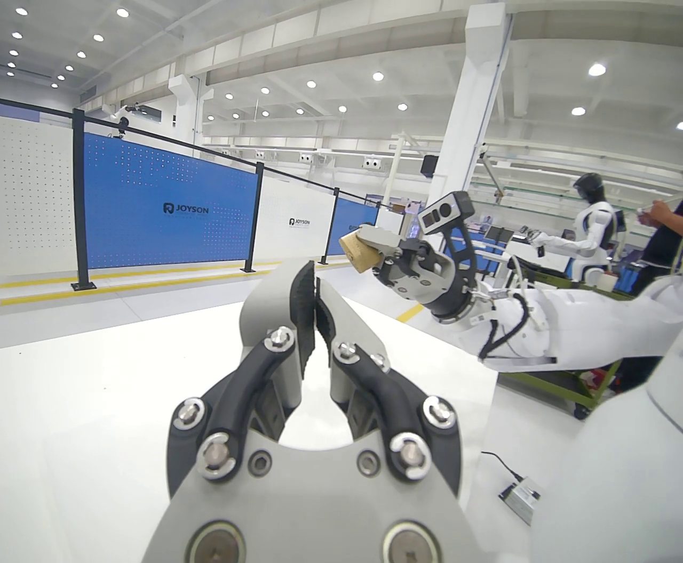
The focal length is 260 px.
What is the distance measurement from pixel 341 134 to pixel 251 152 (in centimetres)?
233.5

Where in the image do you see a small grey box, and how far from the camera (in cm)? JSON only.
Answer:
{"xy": [520, 499], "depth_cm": 85.3}

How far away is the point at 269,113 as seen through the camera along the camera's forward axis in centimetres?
633.2

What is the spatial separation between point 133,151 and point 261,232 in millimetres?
1381

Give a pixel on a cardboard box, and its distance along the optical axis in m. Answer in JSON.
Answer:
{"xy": [359, 251], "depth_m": 0.281}

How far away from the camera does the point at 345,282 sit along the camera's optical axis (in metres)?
3.251

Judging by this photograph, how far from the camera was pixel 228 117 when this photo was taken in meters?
6.550

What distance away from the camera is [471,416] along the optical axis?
1.441 ft

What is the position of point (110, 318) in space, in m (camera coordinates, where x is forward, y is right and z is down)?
(1.469, -1.267, 0.201)

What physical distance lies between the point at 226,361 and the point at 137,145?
2058 mm

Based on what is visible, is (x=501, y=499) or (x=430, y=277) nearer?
(x=430, y=277)

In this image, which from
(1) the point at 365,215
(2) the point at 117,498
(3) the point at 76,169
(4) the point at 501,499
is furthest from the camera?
(1) the point at 365,215

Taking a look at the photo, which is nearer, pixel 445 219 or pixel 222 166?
pixel 445 219

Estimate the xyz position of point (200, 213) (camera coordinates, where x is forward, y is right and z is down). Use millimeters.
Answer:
(2262, -1095, -636)

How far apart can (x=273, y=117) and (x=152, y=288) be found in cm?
612.6

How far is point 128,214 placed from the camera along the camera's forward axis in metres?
1.822

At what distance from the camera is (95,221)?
66.15 inches

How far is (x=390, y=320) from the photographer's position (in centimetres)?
76.0

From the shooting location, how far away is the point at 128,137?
5.820 ft
